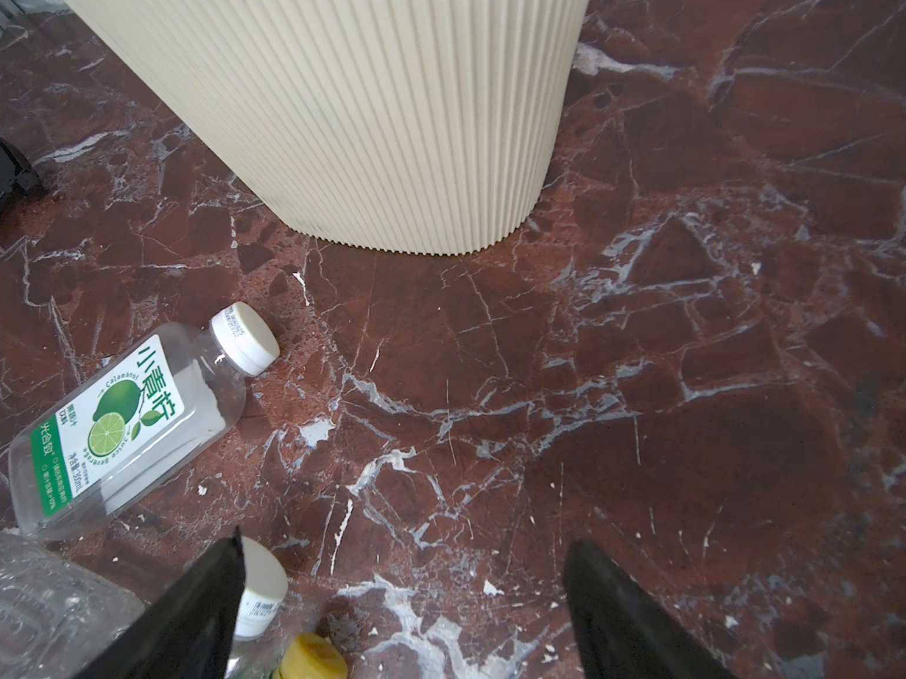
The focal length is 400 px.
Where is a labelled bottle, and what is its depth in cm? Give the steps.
Position in the image: (142, 417)
Opposite edges: (100, 372), (176, 471)
Apparent size = sqrt((176 - 100)**2 + (471 - 372)**2) = 125 px
Actual size ~ 7.1 cm
Distance = focal length * actual size / apparent size = 400 * 7.1 / 125 = 22.7 cm
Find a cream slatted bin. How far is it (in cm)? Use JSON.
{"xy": [372, 96], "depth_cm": 13.8}
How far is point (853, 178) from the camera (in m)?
0.208
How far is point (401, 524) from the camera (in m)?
0.207
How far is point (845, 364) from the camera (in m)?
0.184
